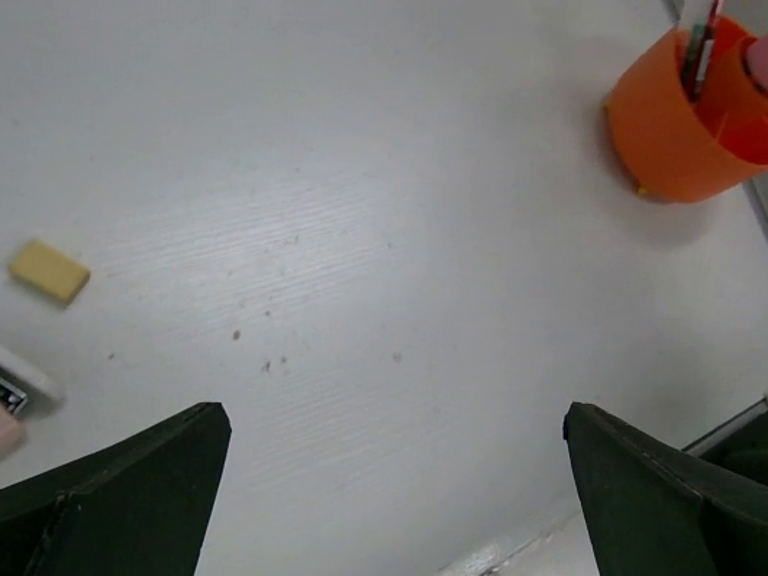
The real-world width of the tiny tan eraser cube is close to 1 in.
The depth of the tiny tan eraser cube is 12 in.
